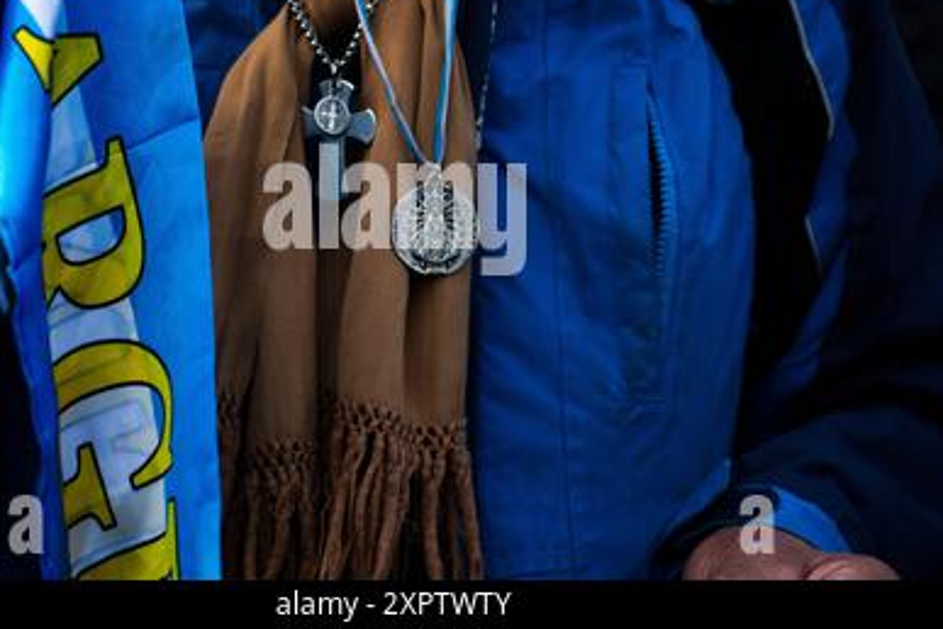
> How far away does the point at (352, 349) sit from the point where this was shot?
1.31 m
> What's the depth to the point at (537, 176)?
1.39 m
> Please tell me the depth of the silver cross pendant near (337, 132) as seen from the camera.
1.33 m
> From this vantage point, how far off is the jacket zipper near (661, 201)?
1.41 m
> Find the distance between the silver cross pendant near (337, 132) and the jacket zipper near (661, 201).
0.23 m
> Estimate the real-world distance between the scarf fringe near (352, 501) and the oval saint medal pendant near (434, 225).
0.18 m
> Distance of the point at (576, 86) from camera < 2 m? Yes or no?
yes
> What is the depth value of the scarf fringe near (352, 501)?
1.30 m
